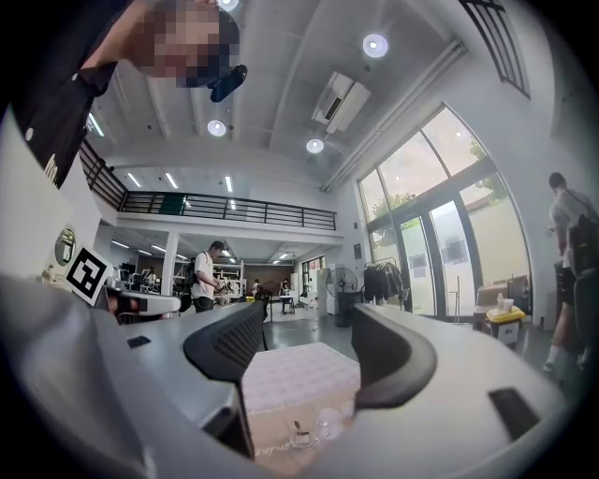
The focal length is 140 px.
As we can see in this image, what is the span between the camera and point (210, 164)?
446.7 centimetres

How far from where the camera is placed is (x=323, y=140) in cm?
403.2

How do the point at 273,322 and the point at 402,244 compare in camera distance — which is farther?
the point at 273,322

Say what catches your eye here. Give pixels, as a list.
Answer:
- cup (296, 434)
- table (300, 370)

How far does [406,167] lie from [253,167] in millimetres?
5081

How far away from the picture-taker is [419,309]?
2.434 meters

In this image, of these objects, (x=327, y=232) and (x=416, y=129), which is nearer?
(x=416, y=129)

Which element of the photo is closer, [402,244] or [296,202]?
[402,244]

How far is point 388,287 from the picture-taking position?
2.769m

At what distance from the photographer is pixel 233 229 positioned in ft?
12.578

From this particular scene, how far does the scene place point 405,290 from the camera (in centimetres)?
261.5

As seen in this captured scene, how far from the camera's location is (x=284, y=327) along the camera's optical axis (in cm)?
337.5

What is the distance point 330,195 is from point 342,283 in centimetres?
378.3

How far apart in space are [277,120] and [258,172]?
1991 mm

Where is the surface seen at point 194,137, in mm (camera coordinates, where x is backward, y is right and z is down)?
(-4228, -4488, -4097)

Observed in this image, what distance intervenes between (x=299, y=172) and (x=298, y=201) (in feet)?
4.424

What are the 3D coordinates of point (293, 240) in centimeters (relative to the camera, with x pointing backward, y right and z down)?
(-444.4, -30.4, 14.9)

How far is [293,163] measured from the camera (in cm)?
547.4
